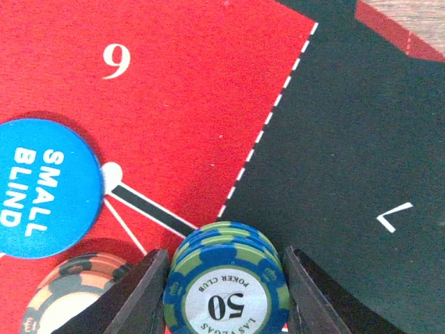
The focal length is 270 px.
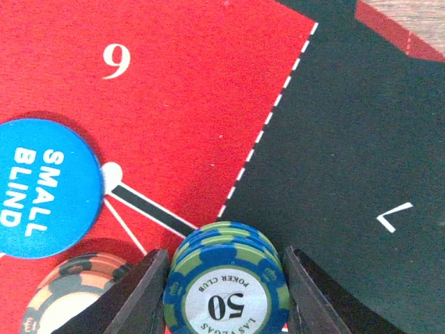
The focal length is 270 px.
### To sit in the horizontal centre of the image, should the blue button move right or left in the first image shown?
right

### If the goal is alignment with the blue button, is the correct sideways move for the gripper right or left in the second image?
left

